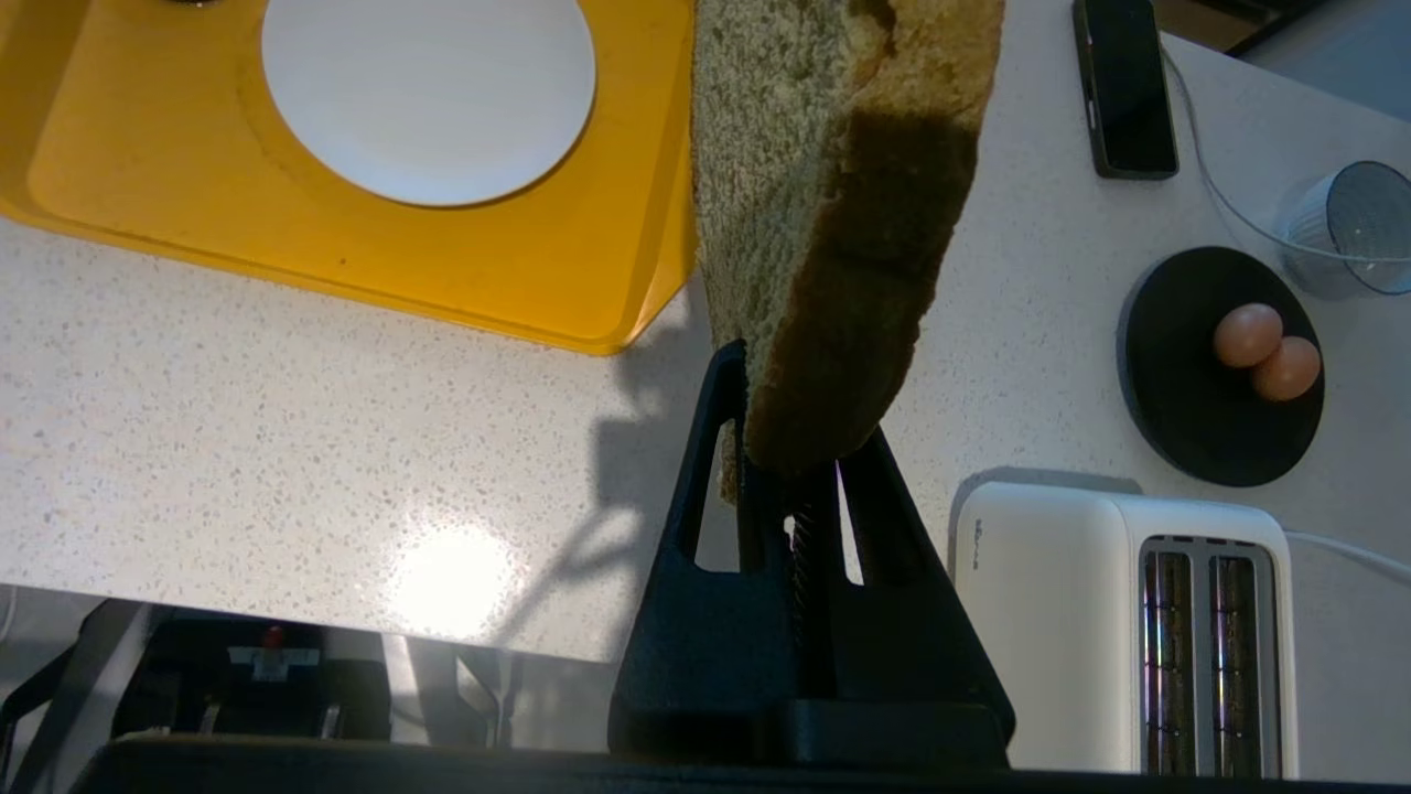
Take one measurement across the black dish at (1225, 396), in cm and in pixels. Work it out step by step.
Actual size: about 19.0 cm
Endpoints: (1196, 247), (1243, 486)
Apparent size = sqrt((1243 - 1196)^2 + (486 - 247)^2) = 244 px
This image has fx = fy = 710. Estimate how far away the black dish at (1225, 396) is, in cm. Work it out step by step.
Depth = focal length * actual size / apparent size = 710 * 19.0 / 244 = 55.3 cm
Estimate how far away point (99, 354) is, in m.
0.404
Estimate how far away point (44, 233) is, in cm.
40.5
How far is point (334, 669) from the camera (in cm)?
92.3
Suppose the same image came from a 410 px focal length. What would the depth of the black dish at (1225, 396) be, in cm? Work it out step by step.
Depth = focal length * actual size / apparent size = 410 * 19.0 / 244 = 31.9 cm
